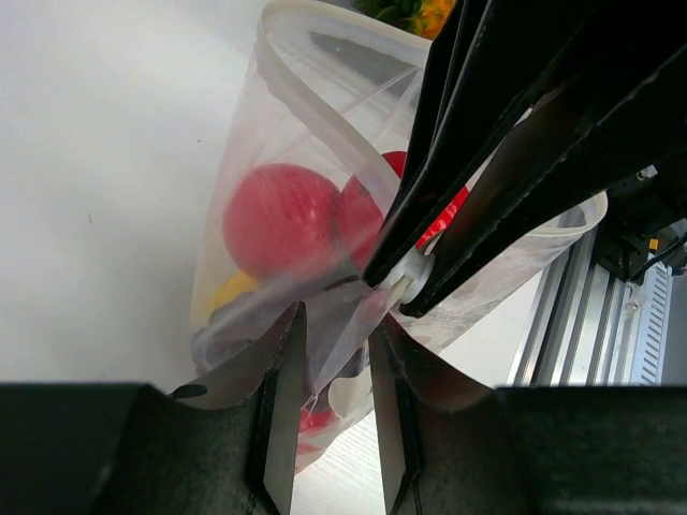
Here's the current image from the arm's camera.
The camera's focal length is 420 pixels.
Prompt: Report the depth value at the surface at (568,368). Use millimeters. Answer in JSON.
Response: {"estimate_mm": 431}

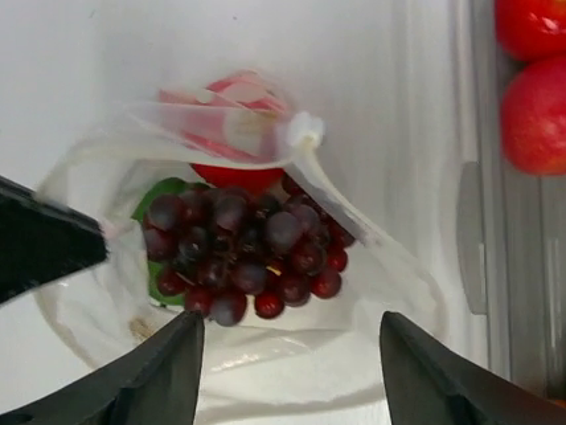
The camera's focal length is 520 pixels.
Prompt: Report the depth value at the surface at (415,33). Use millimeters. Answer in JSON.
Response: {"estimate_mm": 399}

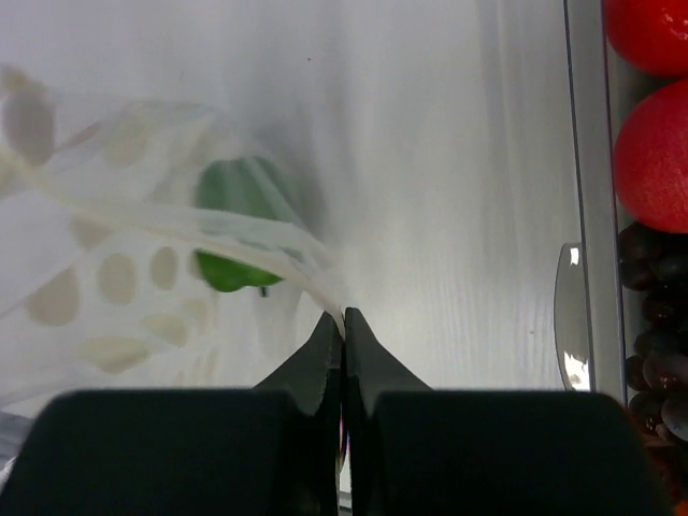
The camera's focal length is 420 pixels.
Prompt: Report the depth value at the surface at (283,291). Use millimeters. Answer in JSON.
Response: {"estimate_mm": 364}

